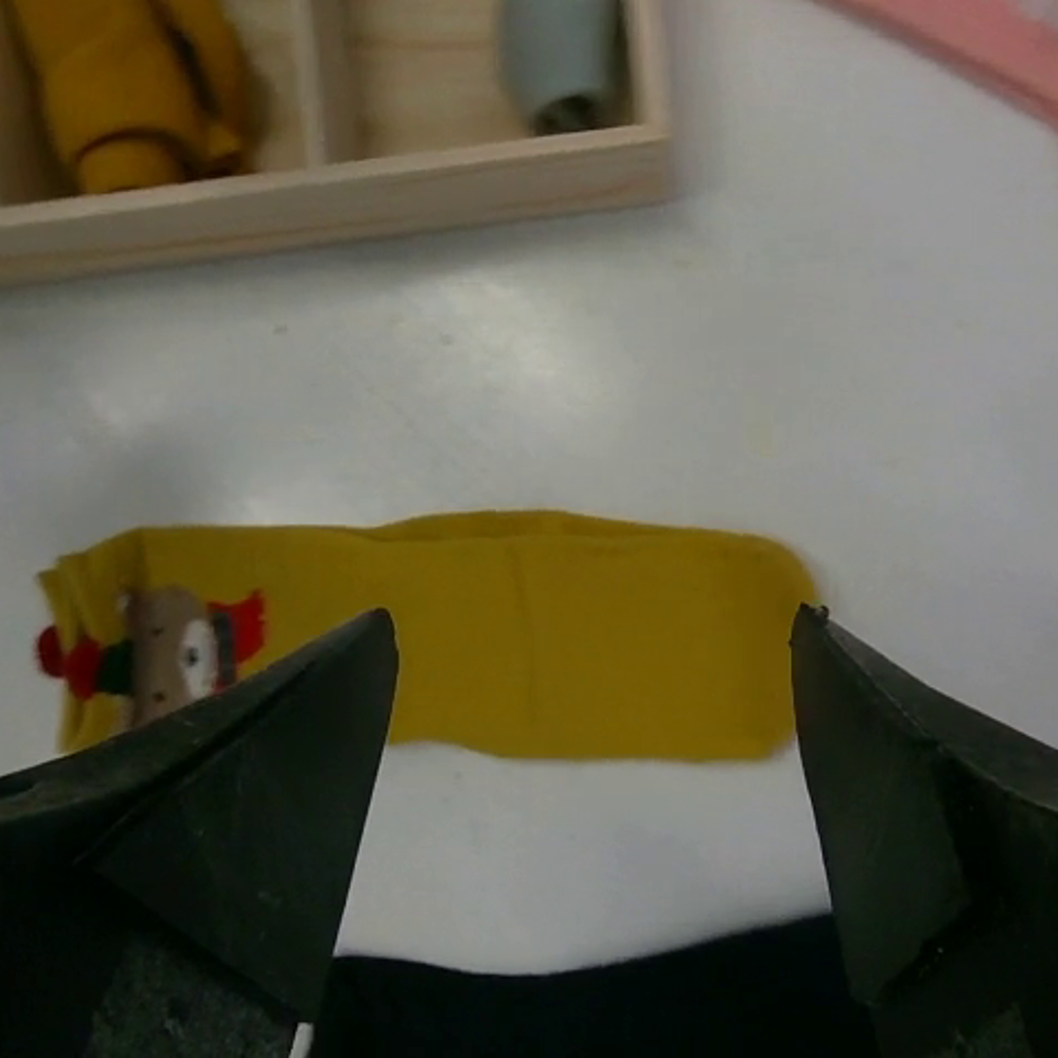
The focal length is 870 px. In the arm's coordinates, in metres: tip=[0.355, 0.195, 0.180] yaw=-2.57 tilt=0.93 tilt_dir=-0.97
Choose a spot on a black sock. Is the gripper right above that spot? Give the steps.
Black sock: pixel (578, 981)
Spot straight below the gripper: (629, 603)
Error right in the image ≈ -0.019 m
Error up in the image ≈ -0.137 m
Image right, in the arm's axes = (cos(yaw), sin(yaw)) = (cos(-2.57), sin(-2.57)) = (-0.841, -0.541)
Image up, in the arm's axes = (-sin(yaw), cos(yaw)) = (0.541, -0.841)
Move = error right · image right + error up · image up = -0.019 · (-0.841, -0.541) + (-0.137) · (0.541, -0.841) = (-0.058, 0.125) m
New position = tip + move = (0.355, 0.195) + (-0.058, 0.125) = (0.297, 0.320) m
Distance to move = √((-0.058)² + 0.125²) = 0.138 m
Lined up (within 0.02 m)? 0.138 ≥ 0.02, so no
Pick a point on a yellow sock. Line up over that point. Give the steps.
Yellow sock: pixel (536, 627)
Spot straight below the gripper: (629, 603)
Error right in the image ≈ -0.032 m
Error up in the image ≈ -0.008 m
Image right, in the arm's axes = (cos(yaw), sin(yaw)) = (cos(-2.57), sin(-2.57)) = (-0.841, -0.541)
Image up, in the arm's axes = (-sin(yaw), cos(yaw)) = (0.541, -0.841)
Move = error right · image right + error up · image up = -0.032 · (-0.841, -0.541) + (-0.008) · (0.541, -0.841) = (0.023, 0.024) m
New position = tip + move = (0.355, 0.195) + (0.023, 0.024) = (0.378, 0.219) m
Distance to move = √(0.023² + 0.024²) = 0.033 m
Lined up before moving (within 0.02 m)? 0.033 ≥ 0.02, so no
